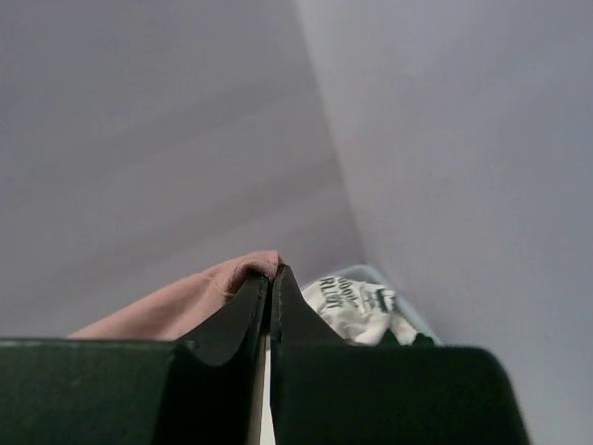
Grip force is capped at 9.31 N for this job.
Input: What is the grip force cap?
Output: 9.31 N
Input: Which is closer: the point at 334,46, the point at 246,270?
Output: point at 246,270
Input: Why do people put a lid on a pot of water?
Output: It traps heat so the water boils faster.
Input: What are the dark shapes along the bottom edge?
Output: The gripper's fingers
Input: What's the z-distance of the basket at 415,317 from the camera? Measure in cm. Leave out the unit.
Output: 71.5
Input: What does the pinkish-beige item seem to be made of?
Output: Soft fabric
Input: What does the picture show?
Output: A dark two-fingered gripper pinches a piece of pinkish-beige cloth, with a pale container holding white and black patterned material behind it, amid plain grey-white surfaces.
